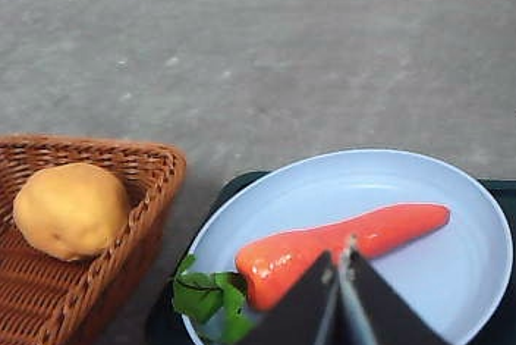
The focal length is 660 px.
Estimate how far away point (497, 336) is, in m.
0.359
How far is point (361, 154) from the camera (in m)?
0.463
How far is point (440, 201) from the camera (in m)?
0.432
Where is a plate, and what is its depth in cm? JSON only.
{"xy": [449, 273], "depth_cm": 39.3}
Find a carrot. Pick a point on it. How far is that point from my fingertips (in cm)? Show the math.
Where the fingertips would meet: pixel (343, 299), depth: about 12.3 cm
Carrot: pixel (273, 263), depth: about 37.7 cm
Forward = object depth - fingertip depth = 37.7 - 12.3 = 25.4 cm
Right of the fingertips: about -3.8 cm
Down from the fingertips: about 4.1 cm
Straight-line distance = sqrt(forward^2 + right^2 + down^2) = sqrt(25.4^2 + (-3.8)^2 + 4.1^2) = 26.0 cm
